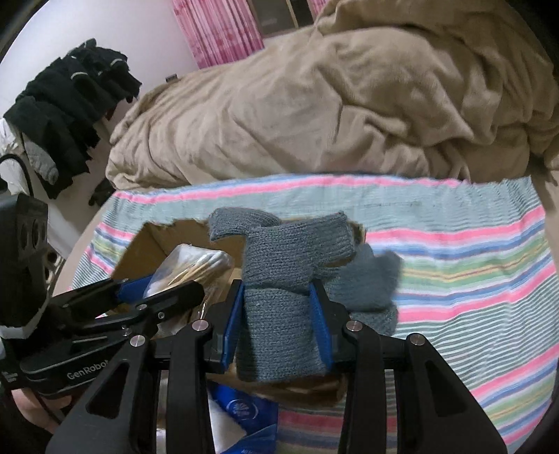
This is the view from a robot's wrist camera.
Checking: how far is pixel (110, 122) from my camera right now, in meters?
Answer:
1.113m.
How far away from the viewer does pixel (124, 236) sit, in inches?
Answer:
13.8in.
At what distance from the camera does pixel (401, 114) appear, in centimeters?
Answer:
20.8cm.
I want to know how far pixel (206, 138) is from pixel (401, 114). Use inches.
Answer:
12.2in.
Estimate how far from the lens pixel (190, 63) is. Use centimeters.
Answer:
196.9cm.
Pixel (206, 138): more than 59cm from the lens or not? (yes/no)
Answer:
No.
